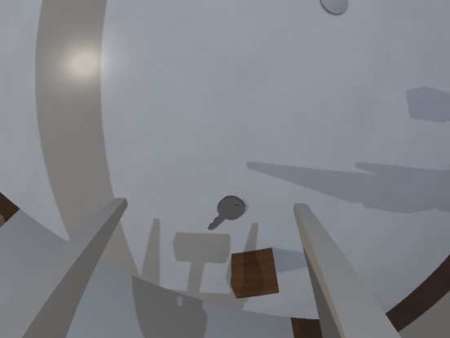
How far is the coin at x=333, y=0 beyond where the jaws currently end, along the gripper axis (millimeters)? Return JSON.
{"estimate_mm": 82}

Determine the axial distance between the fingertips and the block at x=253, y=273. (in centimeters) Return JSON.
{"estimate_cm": 5}

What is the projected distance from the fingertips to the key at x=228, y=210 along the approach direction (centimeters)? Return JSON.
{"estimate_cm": 8}

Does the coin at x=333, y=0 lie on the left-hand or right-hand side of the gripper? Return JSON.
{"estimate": "right"}

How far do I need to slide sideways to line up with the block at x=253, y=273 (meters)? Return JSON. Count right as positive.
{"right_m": 0.03}

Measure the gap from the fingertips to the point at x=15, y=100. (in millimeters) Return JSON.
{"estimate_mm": 263}

